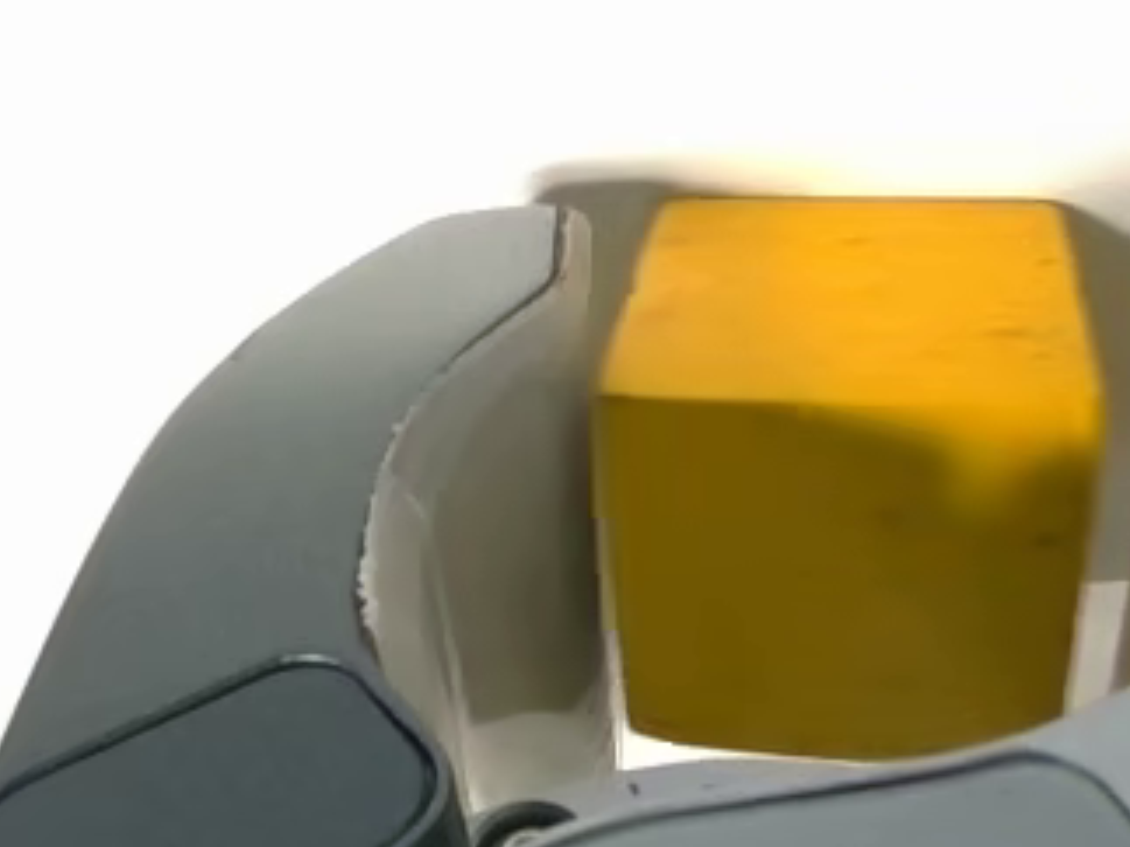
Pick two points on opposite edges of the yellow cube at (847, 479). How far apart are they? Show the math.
Physical size ≈ 3.8 cm
Opposite edges: (599, 479), (1093, 479)
Size in the image = 1093 − 599 = 494 px
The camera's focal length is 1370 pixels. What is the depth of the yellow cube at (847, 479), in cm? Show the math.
Distance = focal length × physical size ÷ size in the image = 1370 × 3.8 ÷ 494 = 10.5 cm
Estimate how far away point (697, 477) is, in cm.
11.0
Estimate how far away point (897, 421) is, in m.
0.105
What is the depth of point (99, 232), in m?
0.162
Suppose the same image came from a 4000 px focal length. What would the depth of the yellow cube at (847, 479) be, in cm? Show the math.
Distance = focal length × physical size ÷ size in the image = 4000 × 3.8 ÷ 494 = 30.8 cm
